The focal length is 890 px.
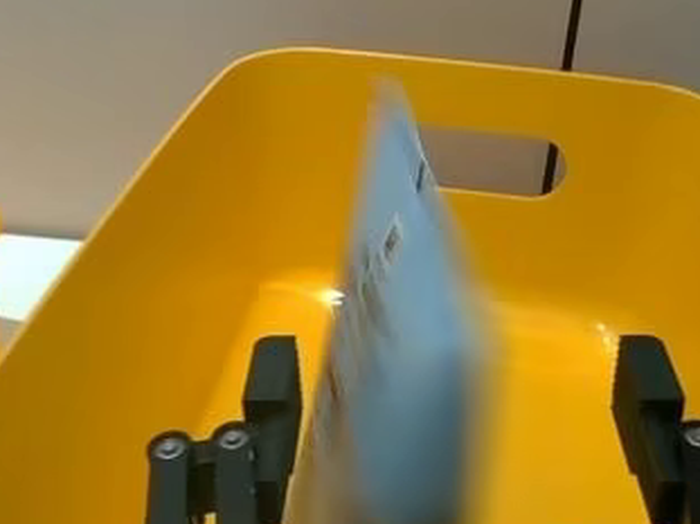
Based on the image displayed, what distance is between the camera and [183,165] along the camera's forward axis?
0.31 metres

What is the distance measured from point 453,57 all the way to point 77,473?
0.23m

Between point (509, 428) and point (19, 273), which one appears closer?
point (509, 428)

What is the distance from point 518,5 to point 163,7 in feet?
0.50

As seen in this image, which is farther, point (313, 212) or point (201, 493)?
point (313, 212)

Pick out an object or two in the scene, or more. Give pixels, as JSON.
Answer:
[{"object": "tube", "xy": [404, 315]}]

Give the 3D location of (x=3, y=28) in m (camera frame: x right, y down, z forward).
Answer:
(-0.153, -0.104, 0.393)

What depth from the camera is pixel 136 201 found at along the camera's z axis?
0.892ft

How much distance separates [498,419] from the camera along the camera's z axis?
14.43 inches

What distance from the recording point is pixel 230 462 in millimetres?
149

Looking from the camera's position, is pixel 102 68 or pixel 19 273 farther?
pixel 19 273

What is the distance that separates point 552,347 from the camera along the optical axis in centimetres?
39.3

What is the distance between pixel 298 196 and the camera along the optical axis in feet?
1.29

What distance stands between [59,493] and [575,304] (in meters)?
0.24

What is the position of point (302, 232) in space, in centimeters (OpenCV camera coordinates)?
(-2.1, -1.4, 40.3)

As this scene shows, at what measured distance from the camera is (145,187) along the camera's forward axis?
10.89 inches

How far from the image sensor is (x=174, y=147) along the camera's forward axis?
11.76 inches
